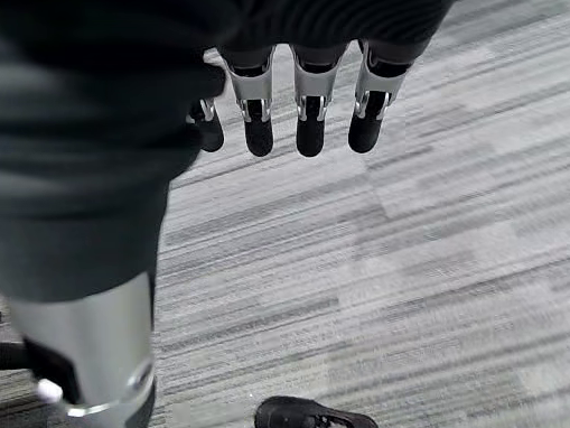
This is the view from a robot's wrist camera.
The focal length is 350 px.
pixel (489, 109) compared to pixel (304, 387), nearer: Pixel (304, 387)
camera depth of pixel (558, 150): 0.647 m
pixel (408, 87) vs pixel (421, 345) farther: Pixel (408, 87)
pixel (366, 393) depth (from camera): 0.544 m
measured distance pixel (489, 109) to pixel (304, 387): 0.623 m
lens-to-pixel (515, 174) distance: 0.643 m
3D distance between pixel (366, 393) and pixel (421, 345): 0.115 m
